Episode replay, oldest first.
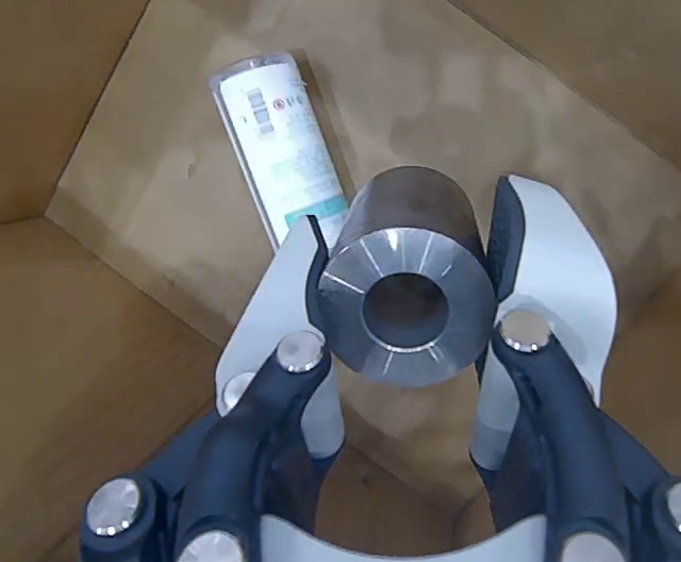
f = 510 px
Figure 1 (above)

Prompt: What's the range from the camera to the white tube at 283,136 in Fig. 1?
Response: roughly 22.1 centimeters

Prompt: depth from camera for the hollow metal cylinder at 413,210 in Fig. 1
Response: roughly 10.8 centimeters

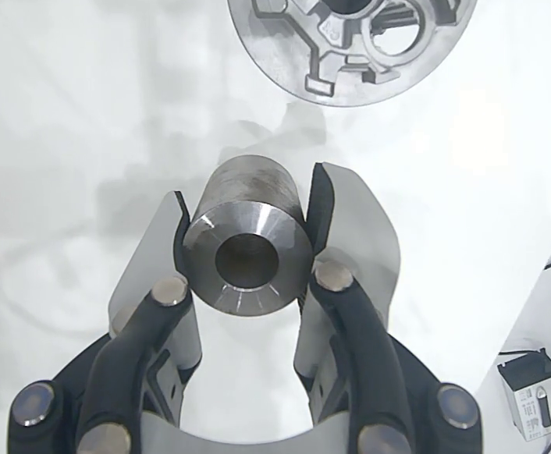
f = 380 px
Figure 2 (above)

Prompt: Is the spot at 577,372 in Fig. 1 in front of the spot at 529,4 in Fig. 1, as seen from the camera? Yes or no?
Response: yes

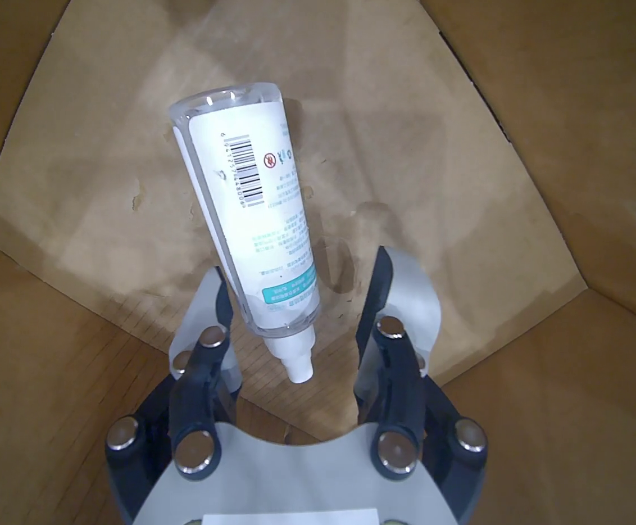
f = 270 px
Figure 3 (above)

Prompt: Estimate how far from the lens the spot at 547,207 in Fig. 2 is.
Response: roughly 16.8 centimeters

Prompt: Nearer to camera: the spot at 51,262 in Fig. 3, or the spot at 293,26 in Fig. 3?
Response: the spot at 293,26 in Fig. 3

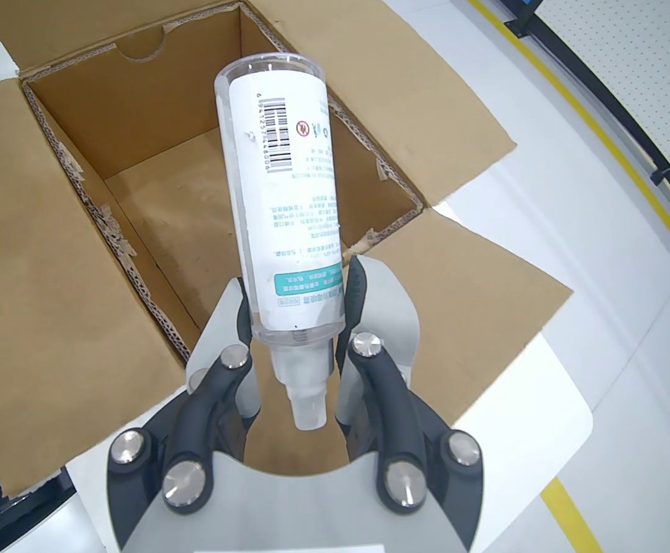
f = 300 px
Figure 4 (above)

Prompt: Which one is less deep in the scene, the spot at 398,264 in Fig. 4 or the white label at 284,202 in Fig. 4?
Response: the white label at 284,202 in Fig. 4

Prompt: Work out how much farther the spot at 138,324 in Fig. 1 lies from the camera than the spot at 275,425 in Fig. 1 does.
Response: roughly 20.4 centimeters

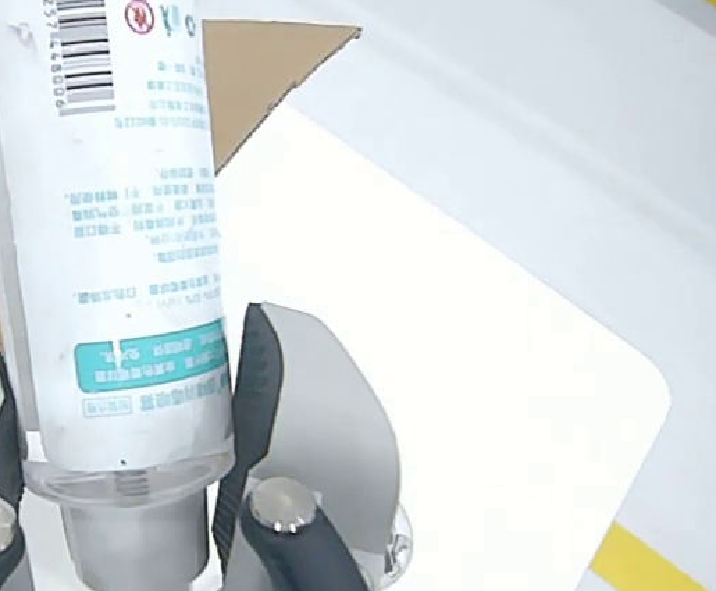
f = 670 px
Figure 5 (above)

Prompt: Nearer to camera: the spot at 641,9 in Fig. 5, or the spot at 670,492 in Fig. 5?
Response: the spot at 670,492 in Fig. 5

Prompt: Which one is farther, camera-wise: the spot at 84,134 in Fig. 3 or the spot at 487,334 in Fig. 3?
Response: the spot at 487,334 in Fig. 3

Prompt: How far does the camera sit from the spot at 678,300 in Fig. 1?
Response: roughly 20.6 centimeters

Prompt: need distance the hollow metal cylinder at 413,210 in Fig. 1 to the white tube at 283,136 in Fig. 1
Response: roughly 12.9 centimeters

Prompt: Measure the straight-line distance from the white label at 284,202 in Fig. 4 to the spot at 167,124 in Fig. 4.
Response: roughly 37.3 centimeters

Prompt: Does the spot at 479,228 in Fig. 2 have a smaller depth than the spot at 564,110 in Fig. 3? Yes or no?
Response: no

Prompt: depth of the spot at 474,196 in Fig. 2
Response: roughly 16.4 centimeters

